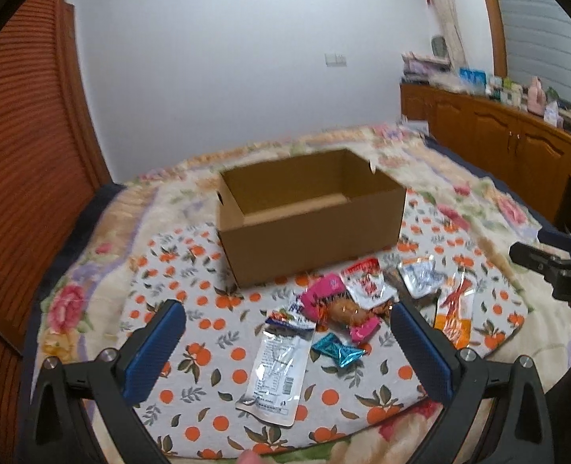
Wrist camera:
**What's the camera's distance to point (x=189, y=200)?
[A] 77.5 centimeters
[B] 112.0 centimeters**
[A]

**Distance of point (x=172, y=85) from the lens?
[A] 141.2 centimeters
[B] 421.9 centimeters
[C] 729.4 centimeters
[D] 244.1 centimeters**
[A]

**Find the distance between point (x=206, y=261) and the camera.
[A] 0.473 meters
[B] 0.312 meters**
[A]

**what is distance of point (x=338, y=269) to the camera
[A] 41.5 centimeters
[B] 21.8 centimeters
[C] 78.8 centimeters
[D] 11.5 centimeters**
[A]

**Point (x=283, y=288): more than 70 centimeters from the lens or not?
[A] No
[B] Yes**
[A]

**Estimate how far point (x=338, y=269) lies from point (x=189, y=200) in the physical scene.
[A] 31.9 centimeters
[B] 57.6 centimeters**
[B]

